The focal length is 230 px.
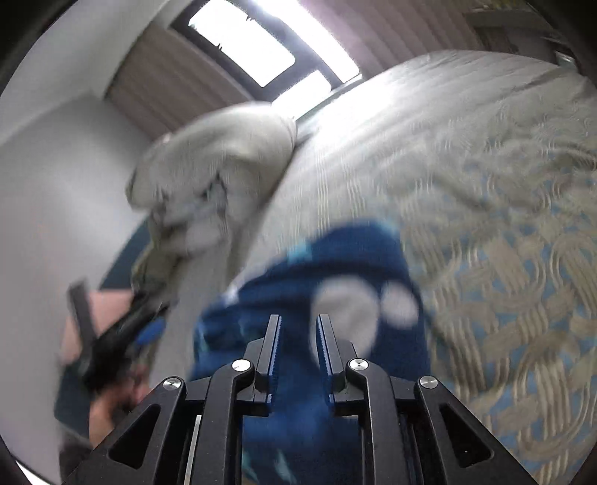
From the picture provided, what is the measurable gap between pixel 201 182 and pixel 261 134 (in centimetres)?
23.1

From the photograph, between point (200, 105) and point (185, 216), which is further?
point (200, 105)

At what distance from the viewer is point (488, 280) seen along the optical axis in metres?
0.13

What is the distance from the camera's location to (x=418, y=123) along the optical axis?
0.32m

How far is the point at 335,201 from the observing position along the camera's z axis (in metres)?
0.36

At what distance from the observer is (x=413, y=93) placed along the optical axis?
1.398ft

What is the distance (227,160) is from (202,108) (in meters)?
1.64

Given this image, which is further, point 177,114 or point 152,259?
point 177,114

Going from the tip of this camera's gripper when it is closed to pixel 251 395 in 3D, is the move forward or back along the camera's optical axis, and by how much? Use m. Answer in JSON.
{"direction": "back", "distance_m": 0.063}

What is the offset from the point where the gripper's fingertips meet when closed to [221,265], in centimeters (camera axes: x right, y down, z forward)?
(-19.8, -2.2, 41.8)

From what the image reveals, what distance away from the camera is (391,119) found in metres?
0.41

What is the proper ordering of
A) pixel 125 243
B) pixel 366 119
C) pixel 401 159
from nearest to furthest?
pixel 401 159
pixel 366 119
pixel 125 243

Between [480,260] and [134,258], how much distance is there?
144.7 cm

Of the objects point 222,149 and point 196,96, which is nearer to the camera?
point 222,149

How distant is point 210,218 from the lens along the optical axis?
683 millimetres

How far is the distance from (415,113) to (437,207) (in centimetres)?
29.9

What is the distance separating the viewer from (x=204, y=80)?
1.37 m

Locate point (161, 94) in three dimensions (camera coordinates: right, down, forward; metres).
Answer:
(-1.260, -1.493, 1.386)

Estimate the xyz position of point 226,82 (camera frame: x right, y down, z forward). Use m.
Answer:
(-0.611, -1.460, 1.409)

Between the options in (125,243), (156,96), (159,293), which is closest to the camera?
(159,293)

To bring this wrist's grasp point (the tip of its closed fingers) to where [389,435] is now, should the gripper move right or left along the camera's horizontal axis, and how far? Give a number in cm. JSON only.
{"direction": "right", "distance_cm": 2.2}

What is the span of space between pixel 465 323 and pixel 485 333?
1.9cm

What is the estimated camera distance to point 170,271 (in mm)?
893

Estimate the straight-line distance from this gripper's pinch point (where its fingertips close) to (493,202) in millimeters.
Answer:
205

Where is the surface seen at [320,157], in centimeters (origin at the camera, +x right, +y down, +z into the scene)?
(5.0, -25.6, 53.9)

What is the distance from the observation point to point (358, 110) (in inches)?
23.75

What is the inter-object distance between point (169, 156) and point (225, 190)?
246 millimetres
